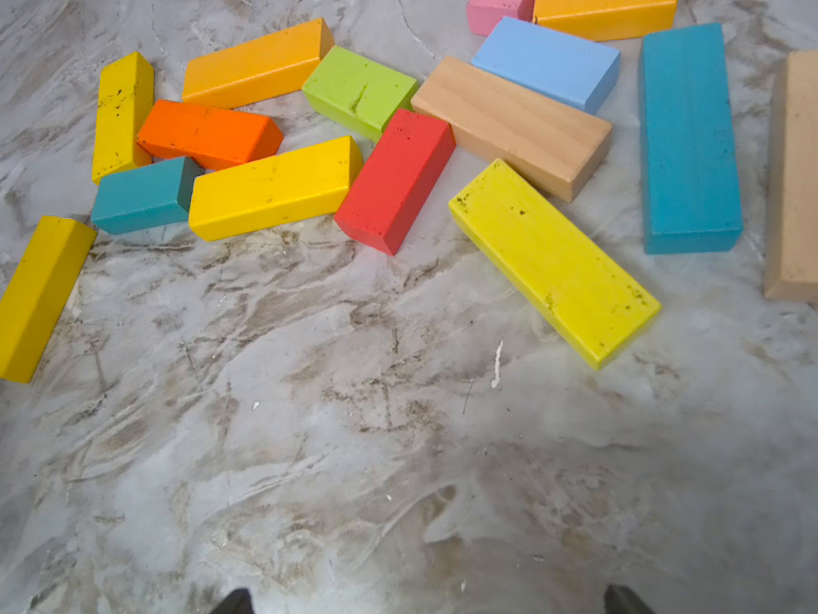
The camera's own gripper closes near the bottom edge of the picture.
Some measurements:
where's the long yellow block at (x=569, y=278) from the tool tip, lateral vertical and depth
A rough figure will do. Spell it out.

Right: five centimetres, up: four centimetres and forward: ten centimetres.

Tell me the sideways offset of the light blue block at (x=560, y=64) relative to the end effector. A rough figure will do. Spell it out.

Right: five centimetres.

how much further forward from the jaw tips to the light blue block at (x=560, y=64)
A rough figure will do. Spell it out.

Sixteen centimetres.

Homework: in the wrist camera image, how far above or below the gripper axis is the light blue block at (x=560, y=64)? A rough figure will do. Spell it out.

Up: eleven centimetres.

